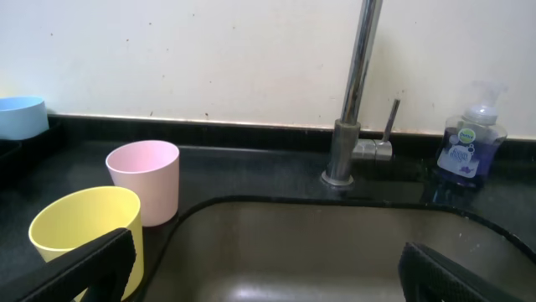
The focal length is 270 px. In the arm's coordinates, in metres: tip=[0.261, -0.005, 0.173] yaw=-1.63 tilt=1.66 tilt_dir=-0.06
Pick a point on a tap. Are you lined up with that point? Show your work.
Tap: at (356, 100)
Going straight down, the gripper lands: below the image
Offset right in the image ≈ 0.093 m
Offset up in the image ≈ 0.267 m
Image right, in the arm's axes = (cos(yaw), sin(yaw)) = (cos(-1.63), sin(-1.63)) = (-0.059, -0.998)
Image up, in the arm's axes = (-sin(yaw), cos(yaw)) = (0.998, -0.059)
Move = offset right · image right + offset up · image up = 0.093 · (-0.059, -0.998) + 0.267 · (0.998, -0.059) = (0.261, -0.109) m
Goal = tip + move = (0.261, -0.005) + (0.261, -0.109) = (0.522, -0.114) m
Length of the move = √(0.261² + (-0.109)²) = 0.283 m
Lined up (within 0.02 m)? 0.283 ≥ 0.02, so no
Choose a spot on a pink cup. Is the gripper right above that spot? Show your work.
Pink cup: at (144, 181)
Going straight down, the gripper lands: below the image
Offset right in the image ≈ -0.130 m
Offset up in the image ≈ 0.141 m
Image right, in the arm's axes = (cos(yaw), sin(yaw)) = (cos(-1.63), sin(-1.63)) = (-0.059, -0.998)
Image up, in the arm's axes = (-sin(yaw), cos(yaw)) = (0.998, -0.059)
Move = offset right · image right + offset up · image up = -0.130 · (-0.059, -0.998) + 0.141 · (0.998, -0.059) = (0.148, 0.121) m
Goal = tip + move = (0.261, -0.005) + (0.148, 0.121) = (0.409, 0.116) m
Length of the move = √(0.148² + 0.121²) = 0.191 m
Lined up (within 0.02 m)? 0.191 ≥ 0.02, so no
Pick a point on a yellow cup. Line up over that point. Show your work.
Yellow cup: at (84, 231)
Going straight down, the gripper lands: below the image
Offset right in the image ≈ -0.166 m
Offset up in the image ≈ 0.092 m
Image right, in the arm's axes = (cos(yaw), sin(yaw)) = (cos(-1.63), sin(-1.63)) = (-0.059, -0.998)
Image up, in the arm's axes = (-sin(yaw), cos(yaw)) = (0.998, -0.059)
Move = offset right · image right + offset up · image up = -0.166 · (-0.059, -0.998) + 0.092 · (0.998, -0.059) = (0.102, 0.160) m
Goal = tip + move = (0.261, -0.005) + (0.102, 0.160) = (0.363, 0.155) m
Length of the move = √(0.102² + 0.160²) = 0.190 m
Lined up to begin with (within 0.02 m)? 0.190 ≥ 0.02, so no
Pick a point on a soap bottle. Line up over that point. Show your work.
Soap bottle: at (473, 143)
Going straight down, the gripper lands: below the image
Offset right in the image ≈ 0.273 m
Offset up in the image ≈ 0.288 m
Image right, in the arm's axes = (cos(yaw), sin(yaw)) = (cos(-1.63), sin(-1.63)) = (-0.059, -0.998)
Image up, in the arm's axes = (-sin(yaw), cos(yaw)) = (0.998, -0.059)
Move = offset right · image right + offset up · image up = 0.273 · (-0.059, -0.998) + 0.288 · (0.998, -0.059) = (0.271, -0.289) m
Goal = tip + move = (0.261, -0.005) + (0.271, -0.289) = (0.532, -0.294) m
Length of the move = √(0.271² + (-0.289)²) = 0.396 m
Lined up to begin with (within 0.02 m)? 0.396 ≥ 0.02, so no
